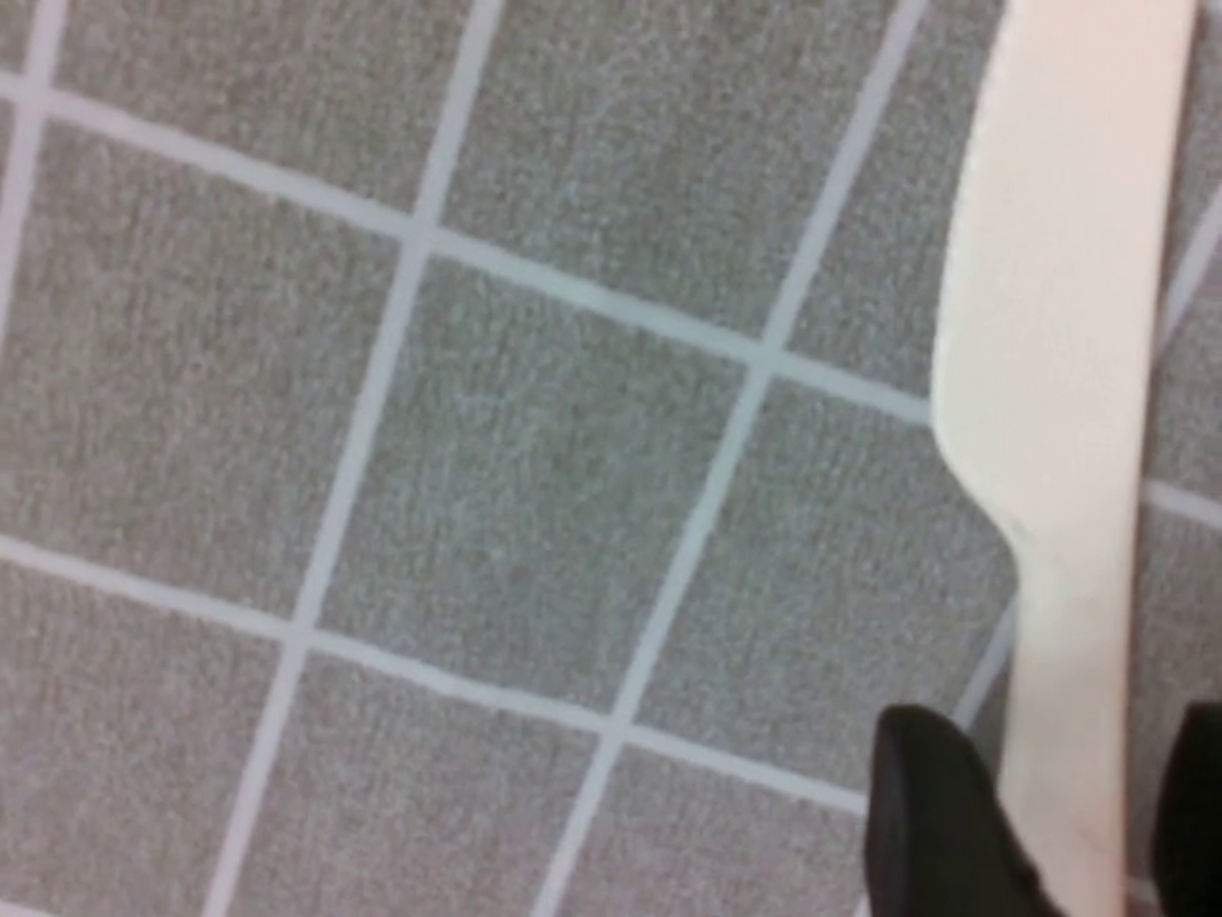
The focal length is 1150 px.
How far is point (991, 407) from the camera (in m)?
0.127
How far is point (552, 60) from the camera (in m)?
0.114
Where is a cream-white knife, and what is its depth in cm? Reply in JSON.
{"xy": [1054, 249], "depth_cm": 12.2}
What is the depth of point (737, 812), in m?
0.143
